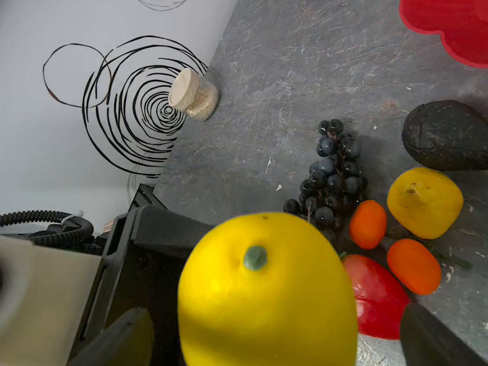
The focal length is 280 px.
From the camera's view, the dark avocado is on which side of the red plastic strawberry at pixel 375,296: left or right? right
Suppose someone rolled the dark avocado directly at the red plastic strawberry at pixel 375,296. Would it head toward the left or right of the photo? left
